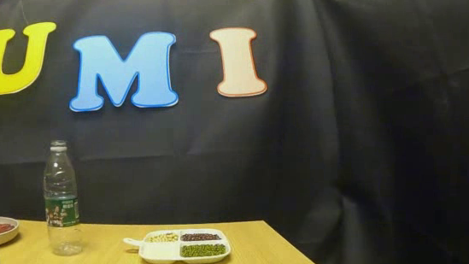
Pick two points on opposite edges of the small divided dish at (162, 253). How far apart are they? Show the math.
Real size ≈ 16.4 cm
Edges: (138, 247), (231, 245)
Size in the image = sqrt((231 - 138)^2 + (247 - 245)^2) = 93 px
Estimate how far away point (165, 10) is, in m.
0.826
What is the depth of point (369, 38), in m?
0.652
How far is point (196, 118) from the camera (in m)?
0.845
